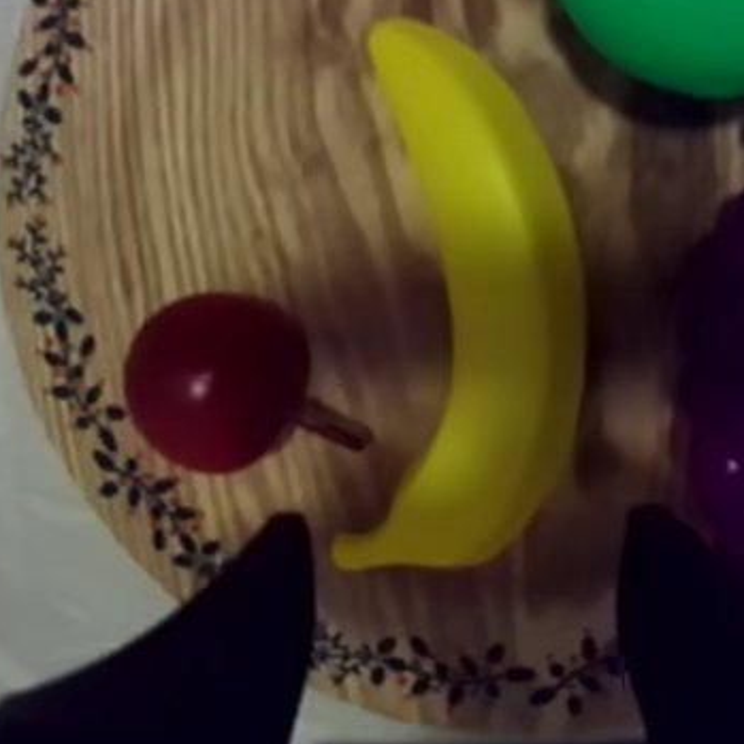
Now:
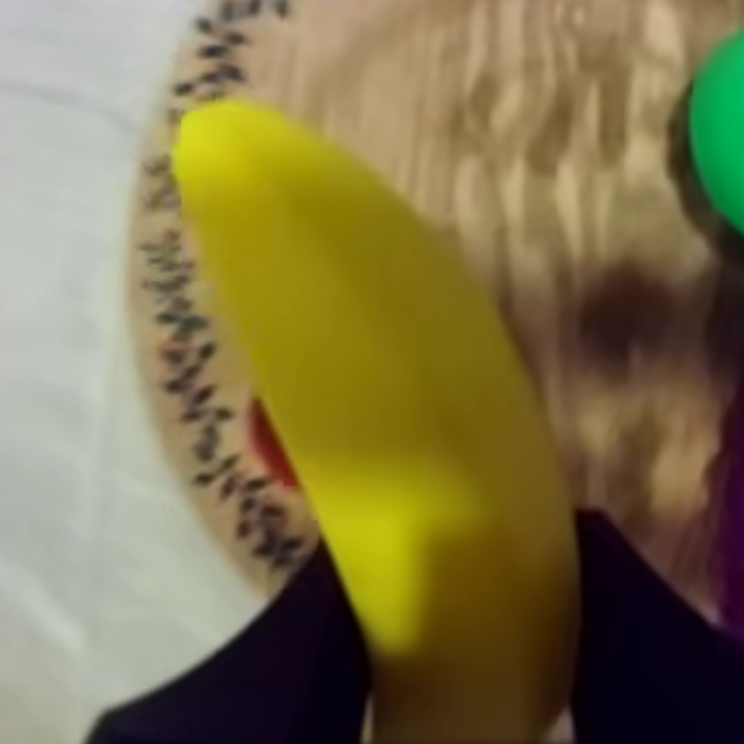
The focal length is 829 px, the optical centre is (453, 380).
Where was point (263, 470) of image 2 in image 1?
[166, 468]
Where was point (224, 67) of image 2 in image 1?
[64, 34]
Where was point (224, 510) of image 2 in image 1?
[137, 520]
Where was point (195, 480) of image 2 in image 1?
[102, 492]
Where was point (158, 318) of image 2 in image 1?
[36, 319]
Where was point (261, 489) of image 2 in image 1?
[169, 490]
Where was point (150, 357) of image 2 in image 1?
[35, 361]
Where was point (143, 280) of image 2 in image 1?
[18, 279]
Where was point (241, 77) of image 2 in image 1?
[81, 41]
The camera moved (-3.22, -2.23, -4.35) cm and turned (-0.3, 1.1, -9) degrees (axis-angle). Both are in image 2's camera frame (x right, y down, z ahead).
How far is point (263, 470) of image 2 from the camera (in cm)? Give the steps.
In image 1: (166, 468)
Lens distortion: too large to triangulate
Estimated depth: about 30.4 cm
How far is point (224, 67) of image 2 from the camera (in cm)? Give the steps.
In image 1: (64, 34)
Lens distortion: too large to triangulate
Estimated depth: about 27.3 cm
